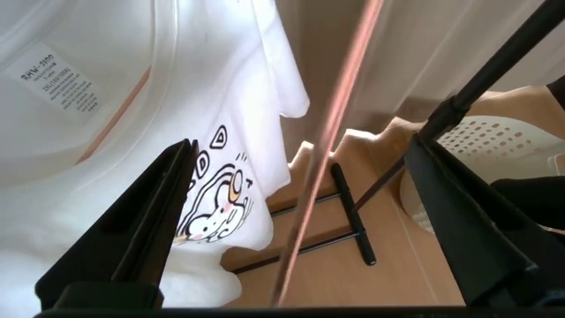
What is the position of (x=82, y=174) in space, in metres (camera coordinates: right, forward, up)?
(-0.135, 0.194, -0.011)

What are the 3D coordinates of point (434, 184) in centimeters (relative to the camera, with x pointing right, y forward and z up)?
(7.3, 13.8, -1.2)

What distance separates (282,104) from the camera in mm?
487

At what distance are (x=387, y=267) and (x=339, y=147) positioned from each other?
1.600ft

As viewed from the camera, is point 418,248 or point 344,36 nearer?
point 344,36

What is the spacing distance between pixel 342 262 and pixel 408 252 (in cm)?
23.5

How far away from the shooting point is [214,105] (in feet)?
1.074

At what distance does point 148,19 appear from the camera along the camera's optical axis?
21.1cm

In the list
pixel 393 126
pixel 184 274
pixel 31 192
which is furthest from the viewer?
pixel 393 126

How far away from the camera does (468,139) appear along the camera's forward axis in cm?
101.9

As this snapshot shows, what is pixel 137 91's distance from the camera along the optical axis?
0.721ft

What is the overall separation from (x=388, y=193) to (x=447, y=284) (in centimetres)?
36.0

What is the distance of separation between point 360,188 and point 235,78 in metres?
0.892

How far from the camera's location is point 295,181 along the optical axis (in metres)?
1.153

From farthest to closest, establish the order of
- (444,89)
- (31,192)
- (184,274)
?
(444,89) → (184,274) → (31,192)

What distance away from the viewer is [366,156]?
46.69 inches

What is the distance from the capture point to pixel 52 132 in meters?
0.172

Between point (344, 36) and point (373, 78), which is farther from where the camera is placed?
point (373, 78)

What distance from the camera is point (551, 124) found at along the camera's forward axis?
1170mm

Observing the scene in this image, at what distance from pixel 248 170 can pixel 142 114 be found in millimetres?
273

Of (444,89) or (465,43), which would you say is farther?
(444,89)

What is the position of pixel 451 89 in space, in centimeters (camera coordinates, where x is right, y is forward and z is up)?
(57.8, 98.7, 23.5)

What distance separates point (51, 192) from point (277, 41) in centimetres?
29.8
